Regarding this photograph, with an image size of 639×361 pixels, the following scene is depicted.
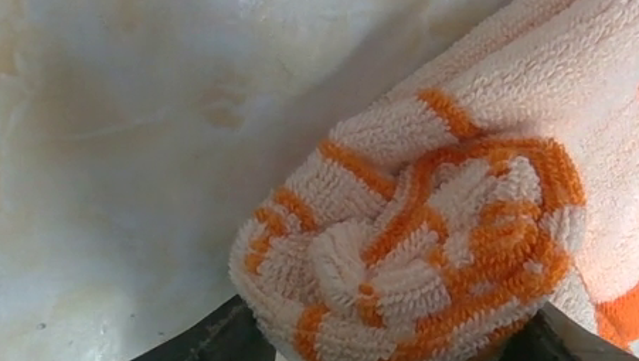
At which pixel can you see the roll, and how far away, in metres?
(424, 251), 0.120 metres

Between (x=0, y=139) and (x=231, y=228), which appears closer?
(x=0, y=139)

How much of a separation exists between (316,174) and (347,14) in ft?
0.109

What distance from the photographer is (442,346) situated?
115 millimetres

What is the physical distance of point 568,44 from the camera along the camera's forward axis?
0.129 m

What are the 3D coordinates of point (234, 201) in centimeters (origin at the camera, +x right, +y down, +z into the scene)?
(-1.8, 0.5, 13.6)

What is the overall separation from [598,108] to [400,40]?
5.2cm

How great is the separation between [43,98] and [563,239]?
0.322 feet

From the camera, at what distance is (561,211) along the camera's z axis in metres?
0.118

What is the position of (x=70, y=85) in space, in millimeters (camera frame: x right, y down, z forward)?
(-42, -16, 109)

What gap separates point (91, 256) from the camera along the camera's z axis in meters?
0.127

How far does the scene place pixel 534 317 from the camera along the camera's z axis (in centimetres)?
11.4

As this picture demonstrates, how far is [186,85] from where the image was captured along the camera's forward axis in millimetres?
118

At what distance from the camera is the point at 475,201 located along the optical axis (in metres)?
0.121

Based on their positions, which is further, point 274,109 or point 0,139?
point 274,109

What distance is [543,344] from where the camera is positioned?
0.102 meters

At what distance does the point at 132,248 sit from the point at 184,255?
1.2cm

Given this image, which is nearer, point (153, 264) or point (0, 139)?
point (0, 139)
